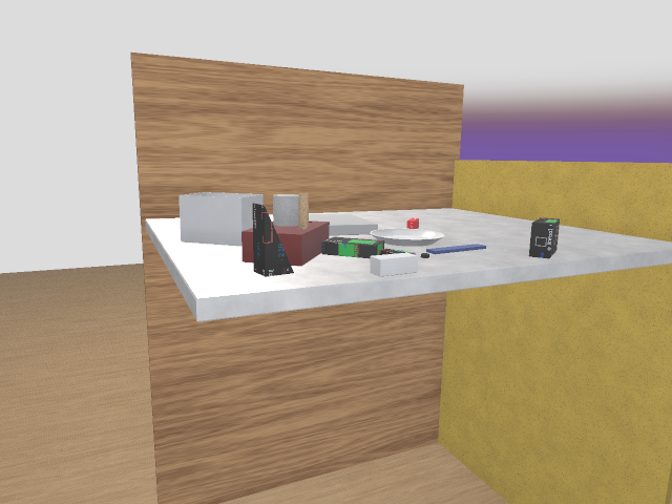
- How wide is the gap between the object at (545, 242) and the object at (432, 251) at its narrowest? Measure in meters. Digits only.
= 0.086
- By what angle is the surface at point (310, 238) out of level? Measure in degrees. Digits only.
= 89
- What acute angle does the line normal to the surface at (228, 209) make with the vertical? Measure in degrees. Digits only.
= 90
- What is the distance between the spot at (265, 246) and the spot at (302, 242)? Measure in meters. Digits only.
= 0.094
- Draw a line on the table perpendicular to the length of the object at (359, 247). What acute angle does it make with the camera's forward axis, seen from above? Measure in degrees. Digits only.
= 21
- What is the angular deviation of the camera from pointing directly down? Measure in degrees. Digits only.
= 79
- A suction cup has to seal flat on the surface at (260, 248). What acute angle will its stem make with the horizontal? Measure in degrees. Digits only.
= 0
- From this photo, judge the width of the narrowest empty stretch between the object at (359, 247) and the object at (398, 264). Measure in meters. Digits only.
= 0.084
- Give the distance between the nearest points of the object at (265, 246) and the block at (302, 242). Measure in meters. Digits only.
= 0.021
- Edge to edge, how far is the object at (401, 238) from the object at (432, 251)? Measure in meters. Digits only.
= 0.034
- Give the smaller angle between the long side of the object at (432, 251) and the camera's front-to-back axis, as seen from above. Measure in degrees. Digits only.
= 59
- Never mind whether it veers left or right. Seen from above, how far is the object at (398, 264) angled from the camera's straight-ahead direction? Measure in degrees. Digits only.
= 62
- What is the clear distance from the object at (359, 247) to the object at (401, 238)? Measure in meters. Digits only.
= 0.070
